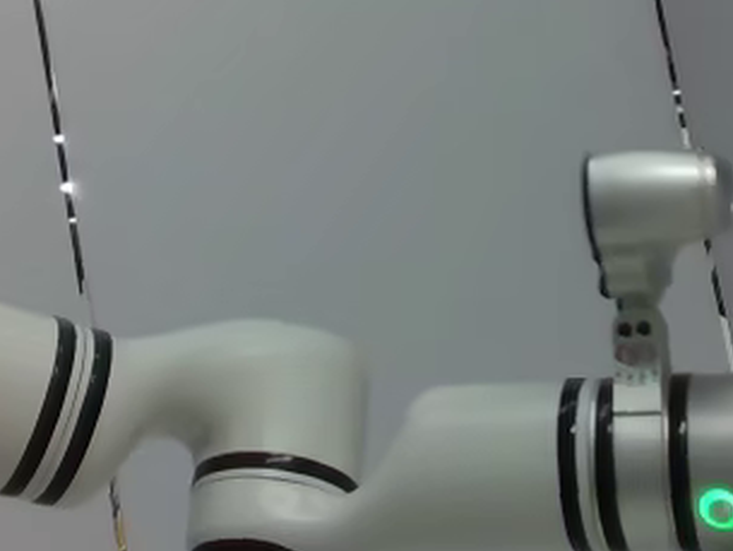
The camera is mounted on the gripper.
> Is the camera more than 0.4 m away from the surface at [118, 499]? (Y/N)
Y
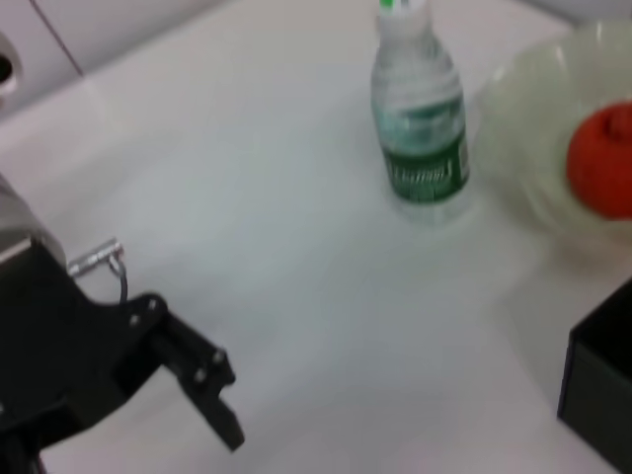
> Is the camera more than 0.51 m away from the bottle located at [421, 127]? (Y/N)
N
